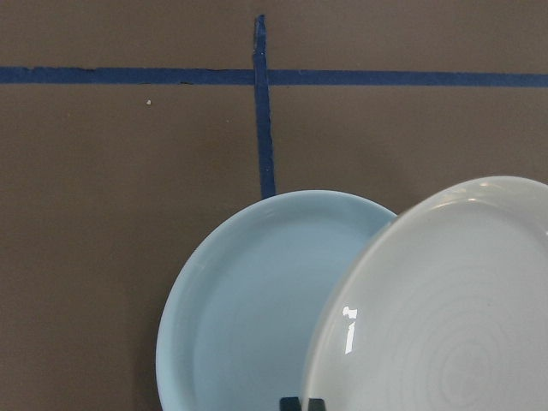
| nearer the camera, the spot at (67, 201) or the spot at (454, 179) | the spot at (67, 201) |
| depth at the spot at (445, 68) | 273 mm |
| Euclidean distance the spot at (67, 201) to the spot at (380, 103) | 201 mm |
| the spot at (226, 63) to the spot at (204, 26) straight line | 25 mm |
